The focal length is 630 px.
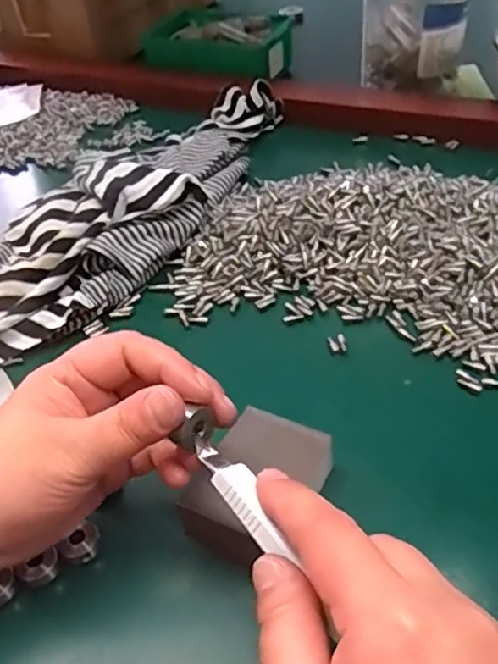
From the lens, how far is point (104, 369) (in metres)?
0.265

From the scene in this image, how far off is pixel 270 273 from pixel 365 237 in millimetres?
71

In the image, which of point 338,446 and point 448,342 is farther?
point 448,342

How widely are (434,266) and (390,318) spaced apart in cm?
5.0

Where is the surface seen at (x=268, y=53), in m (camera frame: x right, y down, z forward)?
(0.021, -0.287, 0.673)

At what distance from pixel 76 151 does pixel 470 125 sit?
36.5cm

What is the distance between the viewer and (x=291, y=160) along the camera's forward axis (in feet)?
2.061

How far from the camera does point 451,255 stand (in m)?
0.427

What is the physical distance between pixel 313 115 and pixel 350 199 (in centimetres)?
18.4

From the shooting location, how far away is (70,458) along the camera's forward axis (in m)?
0.244

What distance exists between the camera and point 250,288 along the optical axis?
442mm

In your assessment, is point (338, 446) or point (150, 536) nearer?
point (150, 536)

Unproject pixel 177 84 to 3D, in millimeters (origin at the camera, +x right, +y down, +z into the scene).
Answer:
(-78, -270, 711)

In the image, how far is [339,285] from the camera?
43.0 centimetres

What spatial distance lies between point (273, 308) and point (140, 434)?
20.0cm

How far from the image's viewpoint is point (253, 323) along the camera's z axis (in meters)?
0.425

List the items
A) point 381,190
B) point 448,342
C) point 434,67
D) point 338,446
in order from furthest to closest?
point 434,67
point 381,190
point 448,342
point 338,446

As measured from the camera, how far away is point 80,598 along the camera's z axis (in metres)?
0.285

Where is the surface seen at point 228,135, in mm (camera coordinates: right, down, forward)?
(-19, -175, 580)

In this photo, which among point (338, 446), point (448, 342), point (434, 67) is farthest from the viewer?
point (434, 67)

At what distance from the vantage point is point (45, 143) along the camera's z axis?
2.064 ft

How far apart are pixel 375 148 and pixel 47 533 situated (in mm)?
464

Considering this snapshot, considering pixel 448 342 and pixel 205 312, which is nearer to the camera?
pixel 448 342
